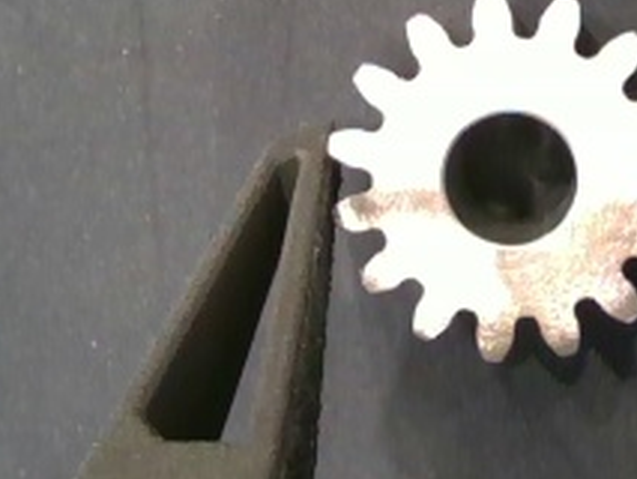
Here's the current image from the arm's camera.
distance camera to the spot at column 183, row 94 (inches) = 5
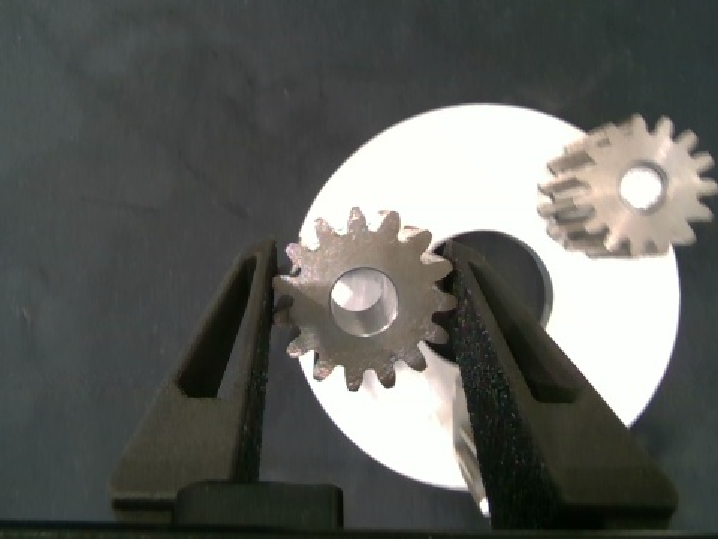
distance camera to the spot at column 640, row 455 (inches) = 3
